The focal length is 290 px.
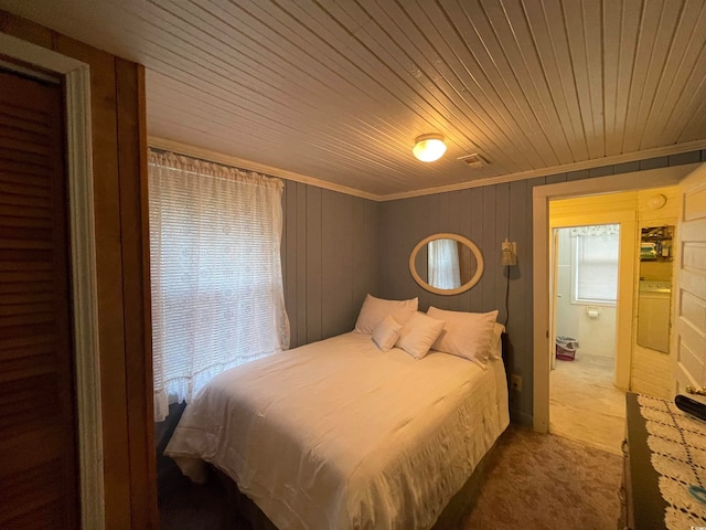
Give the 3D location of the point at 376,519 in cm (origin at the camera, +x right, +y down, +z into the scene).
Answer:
(9, 96, 108)

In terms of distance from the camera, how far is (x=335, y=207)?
305cm

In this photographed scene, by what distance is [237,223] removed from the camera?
2207 millimetres

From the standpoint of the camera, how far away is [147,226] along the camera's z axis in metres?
1.02

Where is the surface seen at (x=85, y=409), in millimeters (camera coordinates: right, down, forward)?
(-825, 444, 882)

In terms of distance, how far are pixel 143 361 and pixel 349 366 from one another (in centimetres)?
134

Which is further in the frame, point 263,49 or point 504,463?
point 504,463

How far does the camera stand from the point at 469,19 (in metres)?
0.90

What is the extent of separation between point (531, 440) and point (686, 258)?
5.67 feet

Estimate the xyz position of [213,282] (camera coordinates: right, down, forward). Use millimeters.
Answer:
(-1016, 124, 2082)

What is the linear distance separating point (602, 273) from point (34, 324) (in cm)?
619

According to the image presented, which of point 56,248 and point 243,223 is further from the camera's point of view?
point 243,223

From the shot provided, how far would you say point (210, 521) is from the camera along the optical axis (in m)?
1.67

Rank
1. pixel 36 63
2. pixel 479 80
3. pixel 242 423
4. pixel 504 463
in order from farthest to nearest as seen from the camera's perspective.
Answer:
pixel 504 463 > pixel 242 423 > pixel 479 80 > pixel 36 63

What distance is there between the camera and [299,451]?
127 cm

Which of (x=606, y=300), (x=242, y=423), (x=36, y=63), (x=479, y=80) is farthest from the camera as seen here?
(x=606, y=300)

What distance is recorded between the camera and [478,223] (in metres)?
2.86

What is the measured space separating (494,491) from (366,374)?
3.61ft

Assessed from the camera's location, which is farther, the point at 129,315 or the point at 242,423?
the point at 242,423

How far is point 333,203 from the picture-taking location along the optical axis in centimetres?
302

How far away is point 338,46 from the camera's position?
1015 mm

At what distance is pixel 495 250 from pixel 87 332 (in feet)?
9.54

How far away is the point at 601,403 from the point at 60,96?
4.52 meters
